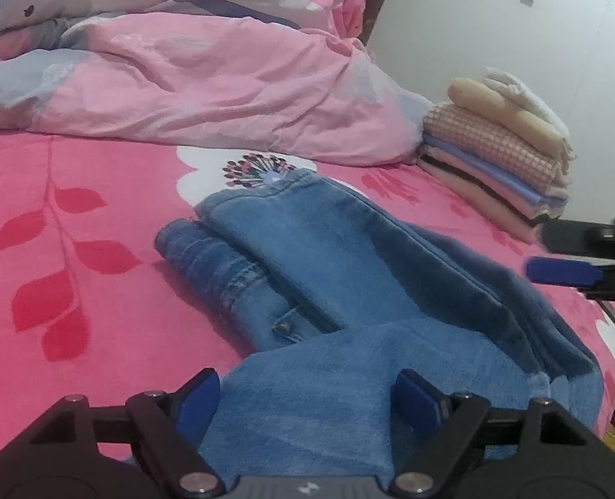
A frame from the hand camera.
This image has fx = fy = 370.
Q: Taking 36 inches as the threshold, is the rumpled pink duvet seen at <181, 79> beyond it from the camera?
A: No.
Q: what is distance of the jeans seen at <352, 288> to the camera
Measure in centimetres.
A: That's 21.2 centimetres.
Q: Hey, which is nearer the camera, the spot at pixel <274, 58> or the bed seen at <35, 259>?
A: The bed seen at <35, 259>, it seems.
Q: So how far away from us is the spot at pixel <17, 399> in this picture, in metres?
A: 0.128 metres from the camera.
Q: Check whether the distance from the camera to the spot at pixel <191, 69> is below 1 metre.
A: Yes.
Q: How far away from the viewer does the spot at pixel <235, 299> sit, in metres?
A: Somewhere near 0.208 metres.
